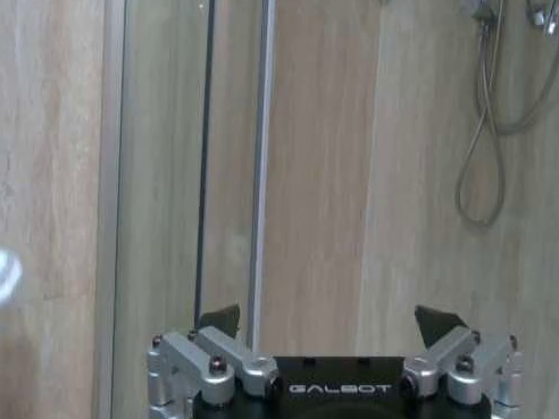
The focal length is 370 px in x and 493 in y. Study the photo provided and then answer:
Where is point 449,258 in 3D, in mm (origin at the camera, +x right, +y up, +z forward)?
(496, -107, 1043)

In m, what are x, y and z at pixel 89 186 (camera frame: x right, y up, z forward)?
(-0.375, 0.035, 0.763)

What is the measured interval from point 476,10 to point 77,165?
3.166 feet

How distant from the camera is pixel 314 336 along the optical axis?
1198 millimetres

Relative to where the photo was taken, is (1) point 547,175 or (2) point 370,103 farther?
(2) point 370,103

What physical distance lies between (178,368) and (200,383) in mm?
17

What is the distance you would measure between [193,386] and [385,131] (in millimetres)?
1171

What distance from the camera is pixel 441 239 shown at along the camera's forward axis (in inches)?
41.81

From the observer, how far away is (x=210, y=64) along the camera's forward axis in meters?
0.476

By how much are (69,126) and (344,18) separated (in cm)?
79.5

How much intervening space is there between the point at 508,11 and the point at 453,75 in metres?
0.180

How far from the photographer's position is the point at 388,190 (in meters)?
1.206

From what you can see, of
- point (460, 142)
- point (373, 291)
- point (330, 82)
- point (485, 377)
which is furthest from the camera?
point (373, 291)

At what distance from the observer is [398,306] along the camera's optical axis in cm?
117.1

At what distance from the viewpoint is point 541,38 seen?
0.861 meters

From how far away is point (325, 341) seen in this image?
1.229 metres

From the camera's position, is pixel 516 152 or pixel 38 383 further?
pixel 516 152

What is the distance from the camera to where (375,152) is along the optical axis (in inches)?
48.98

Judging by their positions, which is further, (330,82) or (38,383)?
(330,82)

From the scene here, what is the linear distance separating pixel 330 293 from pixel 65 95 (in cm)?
84.1

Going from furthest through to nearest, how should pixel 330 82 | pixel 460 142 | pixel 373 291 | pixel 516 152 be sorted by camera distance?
pixel 373 291 > pixel 330 82 > pixel 460 142 > pixel 516 152

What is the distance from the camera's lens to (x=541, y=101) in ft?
2.830

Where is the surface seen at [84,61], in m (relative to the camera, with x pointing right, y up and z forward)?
(-0.372, 0.214, 0.734)
